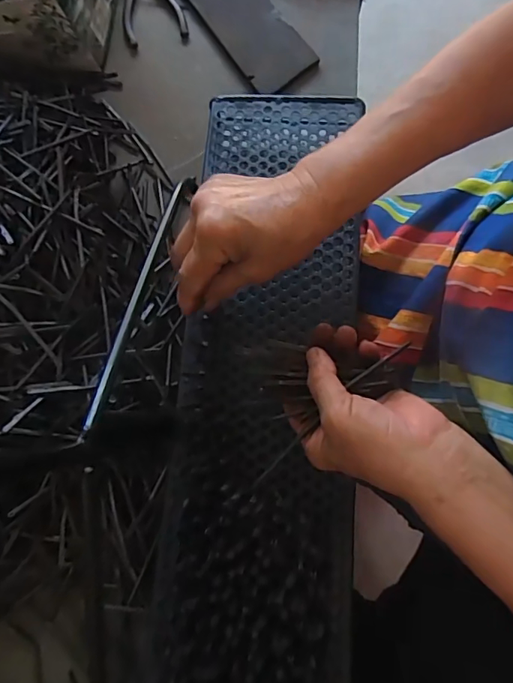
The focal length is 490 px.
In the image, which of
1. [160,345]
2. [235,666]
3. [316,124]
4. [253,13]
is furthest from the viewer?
[253,13]

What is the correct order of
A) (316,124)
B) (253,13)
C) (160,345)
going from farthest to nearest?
(253,13)
(160,345)
(316,124)

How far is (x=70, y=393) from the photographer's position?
0.43m

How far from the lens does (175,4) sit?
534mm

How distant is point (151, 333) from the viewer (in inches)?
18.69

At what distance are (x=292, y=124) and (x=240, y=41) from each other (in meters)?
0.18

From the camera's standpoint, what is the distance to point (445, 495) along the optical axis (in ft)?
0.97

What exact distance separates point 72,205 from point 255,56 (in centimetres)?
27.4

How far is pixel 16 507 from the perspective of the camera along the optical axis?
431 millimetres

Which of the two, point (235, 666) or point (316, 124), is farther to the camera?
point (316, 124)

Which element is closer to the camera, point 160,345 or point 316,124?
point 316,124

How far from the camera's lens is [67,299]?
0.44 metres

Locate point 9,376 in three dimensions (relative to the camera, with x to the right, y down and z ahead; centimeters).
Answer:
(-20.1, 1.9, 43.0)

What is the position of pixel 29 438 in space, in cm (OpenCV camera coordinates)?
(-18.0, 6.9, 42.9)

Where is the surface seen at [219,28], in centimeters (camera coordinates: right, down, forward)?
(-4.2, -37.2, 52.1)

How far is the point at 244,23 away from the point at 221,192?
1.140 ft

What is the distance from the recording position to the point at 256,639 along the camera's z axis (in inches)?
13.55

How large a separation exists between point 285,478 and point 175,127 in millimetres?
387

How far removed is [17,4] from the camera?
428 millimetres

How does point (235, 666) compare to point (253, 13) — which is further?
point (253, 13)

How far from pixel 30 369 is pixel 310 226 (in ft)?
0.89

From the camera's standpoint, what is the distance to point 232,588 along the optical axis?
0.35 meters

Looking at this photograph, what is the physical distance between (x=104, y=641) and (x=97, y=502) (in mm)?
117
